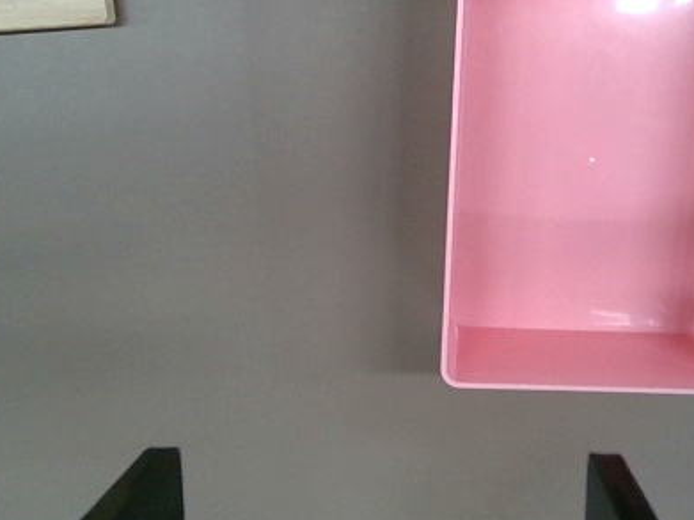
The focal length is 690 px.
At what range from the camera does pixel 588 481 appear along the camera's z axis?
0.487ft

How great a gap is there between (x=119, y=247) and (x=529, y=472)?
1.383 feet

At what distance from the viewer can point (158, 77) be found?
22.74 inches

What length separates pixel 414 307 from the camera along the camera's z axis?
0.606m

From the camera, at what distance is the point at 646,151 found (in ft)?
1.794

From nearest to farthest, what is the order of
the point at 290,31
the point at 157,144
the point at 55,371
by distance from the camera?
the point at 290,31 < the point at 157,144 < the point at 55,371

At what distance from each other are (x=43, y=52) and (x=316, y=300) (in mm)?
303

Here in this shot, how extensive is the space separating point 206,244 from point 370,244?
0.141 meters

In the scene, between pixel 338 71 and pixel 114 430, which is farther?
pixel 114 430

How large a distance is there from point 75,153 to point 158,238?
0.321ft

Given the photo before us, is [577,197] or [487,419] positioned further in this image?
[487,419]

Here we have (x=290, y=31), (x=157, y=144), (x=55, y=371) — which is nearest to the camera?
(x=290, y=31)

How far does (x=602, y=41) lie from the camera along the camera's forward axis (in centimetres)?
52.8

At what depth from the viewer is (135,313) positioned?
0.636 meters

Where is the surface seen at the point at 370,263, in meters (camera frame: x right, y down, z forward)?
(0.021, 0.003, 0.600)

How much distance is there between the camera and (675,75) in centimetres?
52.8

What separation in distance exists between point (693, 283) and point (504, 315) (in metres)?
0.168

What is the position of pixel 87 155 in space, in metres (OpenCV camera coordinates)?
(-0.216, -0.089, 0.602)

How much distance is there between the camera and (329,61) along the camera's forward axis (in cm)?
55.8

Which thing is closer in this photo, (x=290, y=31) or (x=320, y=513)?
(x=290, y=31)

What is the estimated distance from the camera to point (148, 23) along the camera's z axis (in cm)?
56.7

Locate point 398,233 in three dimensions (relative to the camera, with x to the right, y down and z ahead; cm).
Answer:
(4.5, -2.3, 59.0)

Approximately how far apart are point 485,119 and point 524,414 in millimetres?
270
